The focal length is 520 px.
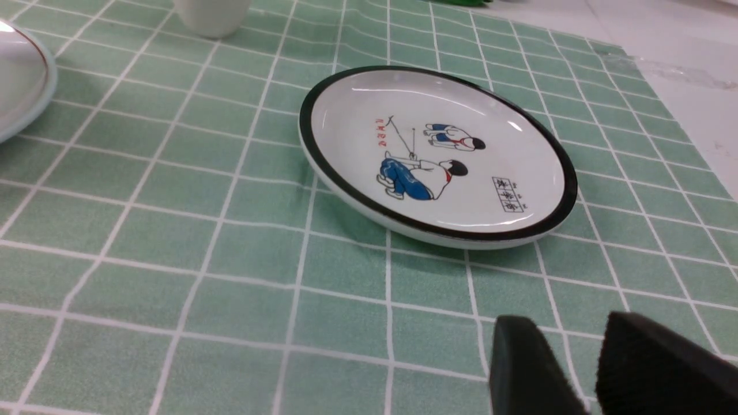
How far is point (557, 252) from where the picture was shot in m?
0.338

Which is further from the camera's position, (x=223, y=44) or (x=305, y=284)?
(x=223, y=44)

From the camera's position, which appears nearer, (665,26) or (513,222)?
(513,222)

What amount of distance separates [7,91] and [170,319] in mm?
191

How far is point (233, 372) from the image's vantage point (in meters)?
0.232

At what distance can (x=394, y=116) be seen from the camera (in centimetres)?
40.1

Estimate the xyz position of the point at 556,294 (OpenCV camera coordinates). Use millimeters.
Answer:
(105, 46, 311)

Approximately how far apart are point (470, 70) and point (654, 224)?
21.9 centimetres

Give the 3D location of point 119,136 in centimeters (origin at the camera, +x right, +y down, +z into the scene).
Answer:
(-16.1, -5.0, 32.7)

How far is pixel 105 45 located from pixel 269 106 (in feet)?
0.442

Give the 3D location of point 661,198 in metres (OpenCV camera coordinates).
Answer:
(0.221, -0.015, 0.412)

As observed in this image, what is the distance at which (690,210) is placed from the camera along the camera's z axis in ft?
1.344

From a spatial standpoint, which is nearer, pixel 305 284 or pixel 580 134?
pixel 305 284

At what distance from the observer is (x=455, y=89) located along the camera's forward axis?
16.94 inches

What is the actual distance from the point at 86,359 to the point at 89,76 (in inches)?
8.87

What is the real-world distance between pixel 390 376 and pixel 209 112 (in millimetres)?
225

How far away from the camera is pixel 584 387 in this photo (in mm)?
268

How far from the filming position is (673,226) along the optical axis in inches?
15.29

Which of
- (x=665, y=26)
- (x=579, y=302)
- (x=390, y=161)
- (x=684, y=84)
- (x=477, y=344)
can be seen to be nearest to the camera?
(x=477, y=344)

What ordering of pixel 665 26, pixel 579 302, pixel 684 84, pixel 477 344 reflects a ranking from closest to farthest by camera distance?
pixel 477 344 < pixel 579 302 < pixel 684 84 < pixel 665 26

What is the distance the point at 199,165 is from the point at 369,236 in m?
0.115

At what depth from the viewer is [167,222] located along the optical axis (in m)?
0.286

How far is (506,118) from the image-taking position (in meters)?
0.417
